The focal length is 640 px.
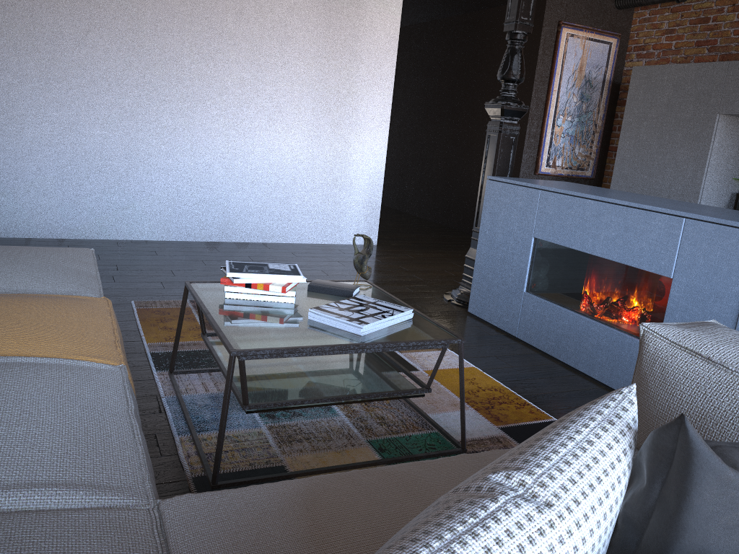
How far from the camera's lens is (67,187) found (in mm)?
4738

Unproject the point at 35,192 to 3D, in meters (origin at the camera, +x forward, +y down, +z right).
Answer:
(4.66, -0.65, -2.43)

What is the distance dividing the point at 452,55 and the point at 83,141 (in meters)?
4.46

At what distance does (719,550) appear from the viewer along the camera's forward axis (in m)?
0.65

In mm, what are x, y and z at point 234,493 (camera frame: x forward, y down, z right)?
(1163, 385, -246)

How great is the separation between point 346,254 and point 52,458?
13.9 ft

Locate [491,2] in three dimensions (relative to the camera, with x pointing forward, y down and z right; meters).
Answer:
(6.56, -2.86, 1.25)

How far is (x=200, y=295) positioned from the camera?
2.24 m

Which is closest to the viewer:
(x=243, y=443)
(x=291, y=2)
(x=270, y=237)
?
(x=243, y=443)

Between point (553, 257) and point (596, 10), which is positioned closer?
point (553, 257)

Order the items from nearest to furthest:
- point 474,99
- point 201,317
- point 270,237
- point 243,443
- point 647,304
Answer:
point 243,443, point 201,317, point 647,304, point 270,237, point 474,99

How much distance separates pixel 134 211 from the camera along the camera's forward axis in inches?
196

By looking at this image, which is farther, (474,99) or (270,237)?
(474,99)

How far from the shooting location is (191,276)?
411cm

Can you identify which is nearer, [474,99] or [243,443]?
[243,443]

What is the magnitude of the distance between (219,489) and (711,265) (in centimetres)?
195

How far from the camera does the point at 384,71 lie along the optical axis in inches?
218

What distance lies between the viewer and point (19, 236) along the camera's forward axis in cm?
469

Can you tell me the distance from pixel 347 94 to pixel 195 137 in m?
1.34

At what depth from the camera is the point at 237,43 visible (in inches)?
196

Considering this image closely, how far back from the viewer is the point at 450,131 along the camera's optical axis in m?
7.56

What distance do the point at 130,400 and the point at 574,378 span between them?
214 centimetres

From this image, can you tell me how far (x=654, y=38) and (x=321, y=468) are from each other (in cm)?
602
